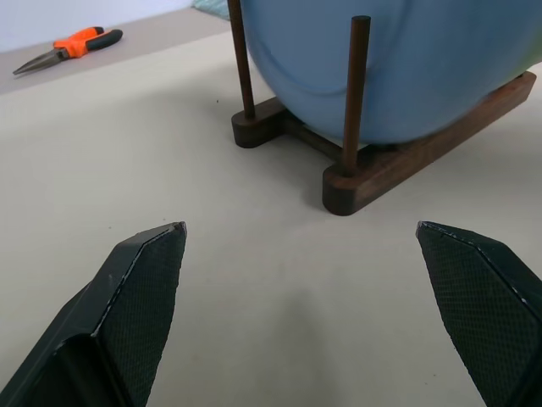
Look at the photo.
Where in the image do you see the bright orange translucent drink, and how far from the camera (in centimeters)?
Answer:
Not in frame.
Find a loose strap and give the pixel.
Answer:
No loose strap in this image.
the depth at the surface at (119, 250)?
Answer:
7.5 cm.
